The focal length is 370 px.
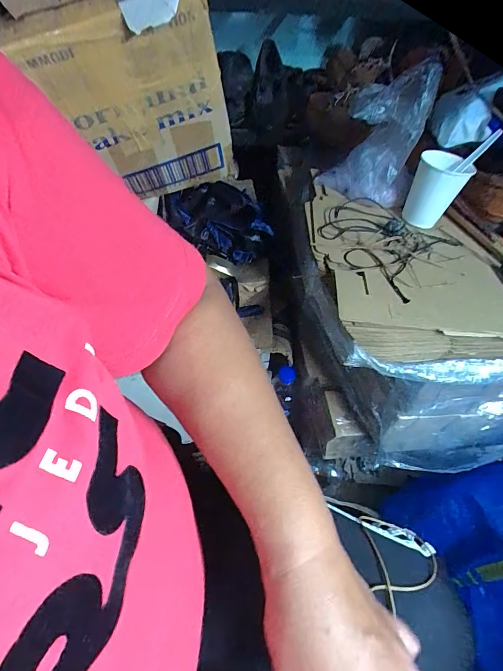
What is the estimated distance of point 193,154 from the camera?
0.445 m

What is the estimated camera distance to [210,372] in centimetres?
24.6

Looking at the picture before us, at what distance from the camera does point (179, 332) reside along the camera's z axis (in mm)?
252

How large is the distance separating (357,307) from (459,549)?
1.263 feet

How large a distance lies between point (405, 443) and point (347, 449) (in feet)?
0.358

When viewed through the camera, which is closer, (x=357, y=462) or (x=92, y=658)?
(x=92, y=658)

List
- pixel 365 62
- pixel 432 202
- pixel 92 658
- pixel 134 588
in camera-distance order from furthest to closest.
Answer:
pixel 365 62 → pixel 432 202 → pixel 134 588 → pixel 92 658

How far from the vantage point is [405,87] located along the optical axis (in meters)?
0.469

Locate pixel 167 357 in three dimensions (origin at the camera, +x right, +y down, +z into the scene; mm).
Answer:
(-59, 15, 257)

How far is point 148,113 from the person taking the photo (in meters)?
0.388

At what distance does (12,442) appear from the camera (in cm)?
12.2

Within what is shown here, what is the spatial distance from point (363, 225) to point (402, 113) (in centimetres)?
15.4

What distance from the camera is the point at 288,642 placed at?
0.645 feet

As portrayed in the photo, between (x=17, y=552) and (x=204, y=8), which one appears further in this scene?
(x=204, y=8)

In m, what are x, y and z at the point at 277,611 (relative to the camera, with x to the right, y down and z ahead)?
(0.014, 0.153, 0.204)

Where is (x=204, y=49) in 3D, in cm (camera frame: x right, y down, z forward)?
(-4.5, -27.4, 35.3)

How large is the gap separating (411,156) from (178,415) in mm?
479

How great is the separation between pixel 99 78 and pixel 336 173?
0.363 m

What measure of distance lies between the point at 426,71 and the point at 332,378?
1.460 ft

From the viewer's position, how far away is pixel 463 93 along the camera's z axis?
562 mm

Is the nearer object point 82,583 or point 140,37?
point 82,583

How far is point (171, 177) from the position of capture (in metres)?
0.469

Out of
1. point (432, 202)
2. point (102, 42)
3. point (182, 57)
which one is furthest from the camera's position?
point (432, 202)
